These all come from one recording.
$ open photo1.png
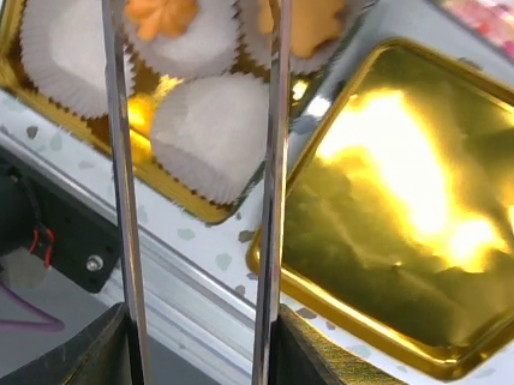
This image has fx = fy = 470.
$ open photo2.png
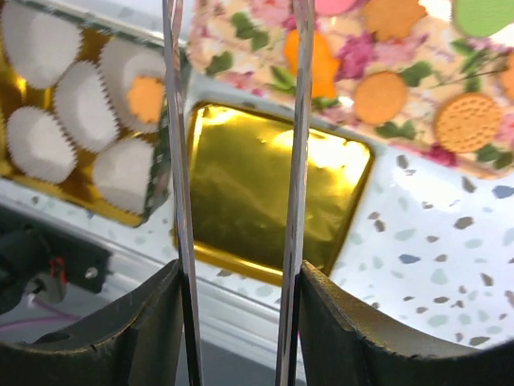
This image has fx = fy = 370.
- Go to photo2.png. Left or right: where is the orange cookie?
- Right
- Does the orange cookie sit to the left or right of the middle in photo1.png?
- Left
